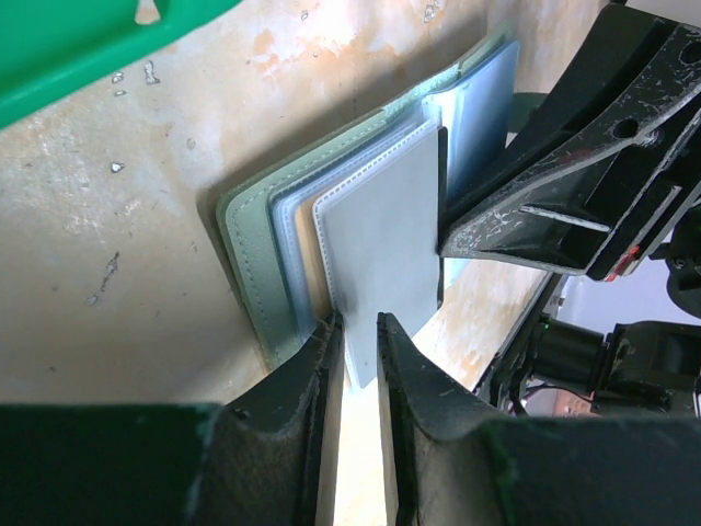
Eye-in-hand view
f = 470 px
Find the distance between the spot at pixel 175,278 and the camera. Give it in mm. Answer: I'd estimate 107 millimeters.
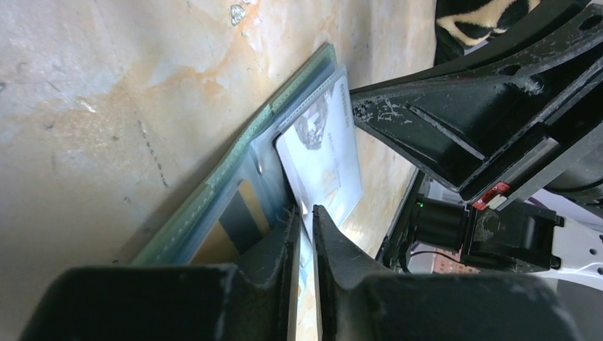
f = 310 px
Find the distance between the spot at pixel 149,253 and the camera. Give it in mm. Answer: I'd estimate 89 millimeters.
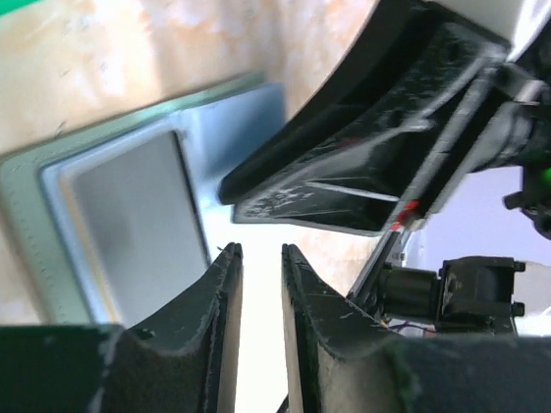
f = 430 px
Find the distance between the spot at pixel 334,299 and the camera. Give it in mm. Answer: I'd estimate 97 millimeters.
